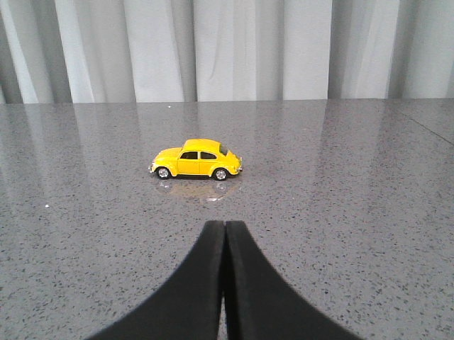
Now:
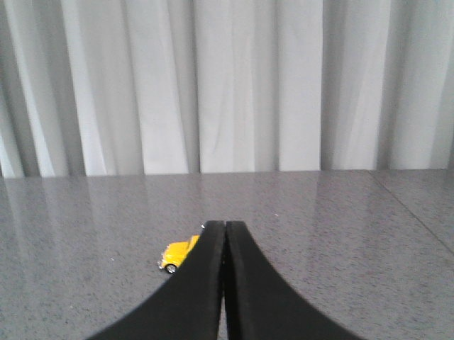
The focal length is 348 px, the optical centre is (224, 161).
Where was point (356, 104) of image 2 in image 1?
[371, 20]
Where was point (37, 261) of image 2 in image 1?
[12, 168]
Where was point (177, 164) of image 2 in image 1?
[172, 92]
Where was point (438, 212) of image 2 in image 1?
out of view
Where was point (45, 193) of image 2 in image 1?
[27, 116]
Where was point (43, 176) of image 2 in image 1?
[25, 102]
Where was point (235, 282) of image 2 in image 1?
on the gripper
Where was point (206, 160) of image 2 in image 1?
[203, 88]
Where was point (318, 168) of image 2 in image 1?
[325, 97]
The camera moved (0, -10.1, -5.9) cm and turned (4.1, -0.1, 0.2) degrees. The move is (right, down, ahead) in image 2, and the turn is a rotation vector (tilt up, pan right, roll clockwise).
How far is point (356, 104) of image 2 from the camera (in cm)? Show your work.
Match in image 1: (371, 20)
Lens distortion: small
Corrected for the turn = (371, 20) rotated by (-4.1, 0.1, -0.2) degrees = (367, 48)
Disparity in y = 48 − 104 = -56 px
Pixels from centre = 48 − 161 = -113 px
Depth = (focal length × move down − pixels from centre × move ahead) ÷ disparity = (348 × (-10.1) − (-113) × (-5.9)) ÷ (-56) = (-3514.8 − 666.7) ÷ (-56) = -4181.5 ÷ (-56) = 74.7 cm
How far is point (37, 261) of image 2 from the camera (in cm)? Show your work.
Match in image 1: (12, 168)
Lens distortion: small
Corrected for the turn = (12, 168) rotated by (-4.1, 0.1, -0.2) degrees = (12, 194)
Disparity in y = 194 − 261 = -67 px
Pixels from centre = 194 − 161 = 33 px
Depth = (focal length × move down − pixels from centre × move ahead) ÷ disparity = (348 × (-10.1) − 33 × (-5.9)) ÷ (-67) = (-3514.8 − (-194.7)) ÷ (-67) = -3320.1 ÷ (-67) = 49.6 cm
